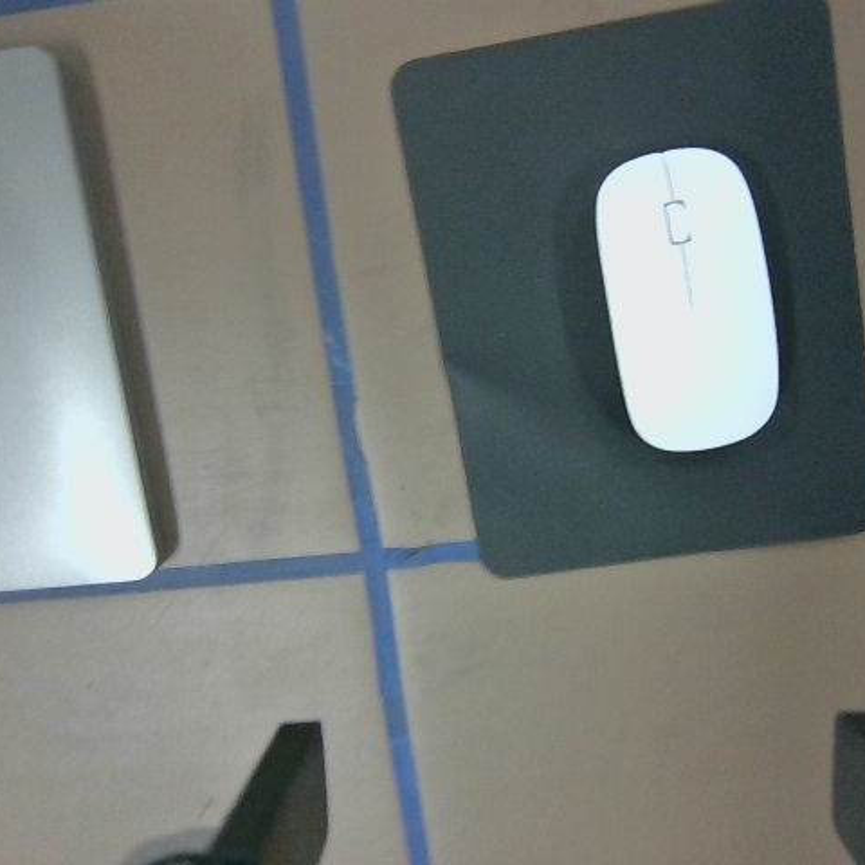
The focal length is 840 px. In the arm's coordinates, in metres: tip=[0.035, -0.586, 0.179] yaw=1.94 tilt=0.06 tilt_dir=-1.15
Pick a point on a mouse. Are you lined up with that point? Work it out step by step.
Mouse: at (691, 300)
Where the gripper would land: (572, 529)
Error right in the picture: about 0.043 m
Error up in the picture: about 0.089 m
Picture right, in the arm's axes = (cos(yaw), sin(yaw)) = (cos(1.94), sin(1.94)) = (-0.361, 0.933)
Picture up, in the arm's axes = (-sin(yaw), cos(yaw)) = (-0.933, -0.361)
Move = error right * picture right + error up * picture up = 0.043 * (-0.361, 0.933) + 0.089 * (-0.933, -0.361) = (-0.099, 0.008) m
Goal = tip + move = (0.035, -0.586) + (-0.099, 0.008) = (-0.064, -0.578) m
Length of the move = sqrt((-0.099)^2 + 0.008^2) = 0.099 m
Lined up (within 0.02 m)? 0.099 >= 0.02, so no
